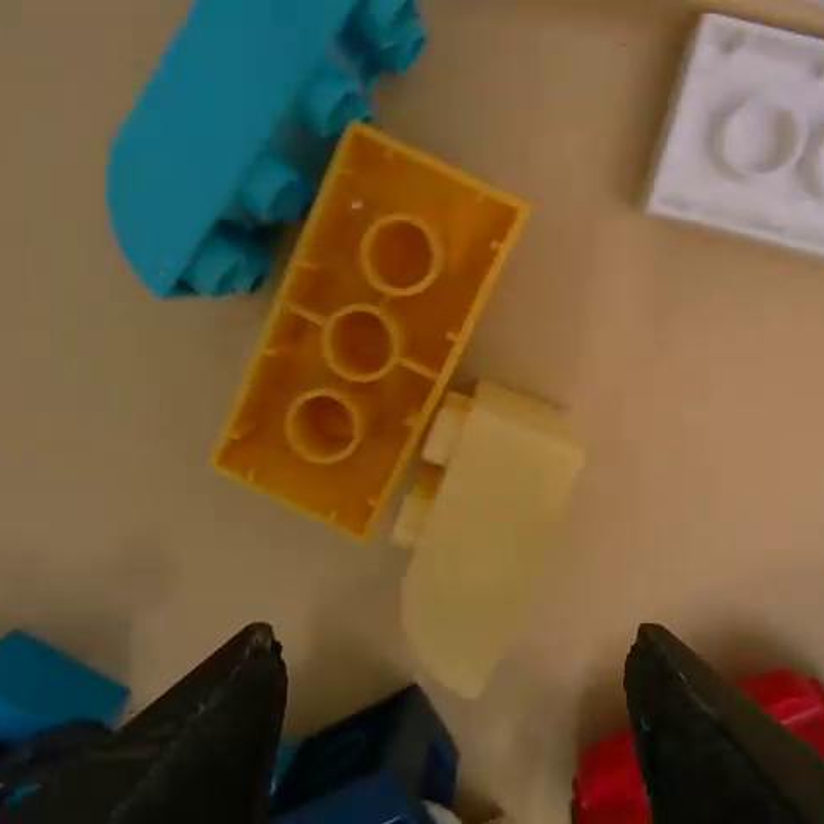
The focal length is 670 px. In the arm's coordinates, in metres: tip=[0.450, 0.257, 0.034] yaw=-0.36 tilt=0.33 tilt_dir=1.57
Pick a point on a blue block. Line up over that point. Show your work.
Blue block: at (387, 759)
Spot straight below the gripper: (468, 590)
Error right in the picture ≈ -0.016 m
Error up in the picture ≈ -0.036 m
Picture right, in the arm's axes = (cos(yaw), sin(yaw)) = (cos(-0.36), sin(-0.36)) = (0.936, -0.352)
Picture up, in the arm's axes = (-sin(yaw), cos(yaw)) = (0.352, 0.936)
Move = error right × picture right + error up × picture up = -0.016 × (0.936, -0.352) + (-0.036) × (0.352, 0.936) = (-0.028, -0.028) m
Target = tip + move = (0.450, 0.257) + (-0.028, -0.028) = (0.422, 0.229) m
Distance to move = √((-0.028)² + (-0.028)²) = 0.040 m
Lined up before the move (within 0.02 m)? 0.040 ≥ 0.02, so no
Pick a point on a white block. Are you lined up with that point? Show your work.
White block: at (809, 145)
Spot straight below the gripper: (468, 590)
Error right in the picture ≈ 0.057 m
Error up in the picture ≈ 0.077 m
Picture right, in the arm's axes = (cos(yaw), sin(yaw)) = (cos(-0.36), sin(-0.36)) = (0.936, -0.352)
Picture up, in the arm's axes = (-sin(yaw), cos(yaw)) = (0.352, 0.936)
Move = error right × picture right + error up × picture up = 0.057 × (0.936, -0.352) + 0.077 × (0.352, 0.936) = (0.080, 0.052) m
Target = tip + move = (0.450, 0.257) + (0.080, 0.052) = (0.530, 0.309) m
Distance to move = √(0.080² + 0.052²) = 0.095 m
Lined up (within 0.02 m)? 0.095 ≥ 0.02, so no
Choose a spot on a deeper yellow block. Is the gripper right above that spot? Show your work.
Deeper yellow block: at (405, 241)
Spot straight below the gripper: (468, 590)
Error right in the picture ≈ -0.011 m
Error up in the picture ≈ 0.061 m
Picture right, in the arm's axes = (cos(yaw), sin(yaw)) = (cos(-0.36), sin(-0.36)) = (0.936, -0.352)
Picture up, in the arm's axes = (-sin(yaw), cos(yaw)) = (0.352, 0.936)
Move = error right × picture right + error up × picture up = -0.011 × (0.936, -0.352) + 0.061 × (0.352, 0.936) = (0.011, 0.061) m
Target = tip + move = (0.450, 0.257) + (0.011, 0.061) = (0.461, 0.318) m
Distance to move = √(0.011² + 0.061²) = 0.062 m
Lined up (within 0.02 m)? 0.062 ≥ 0.02, so no
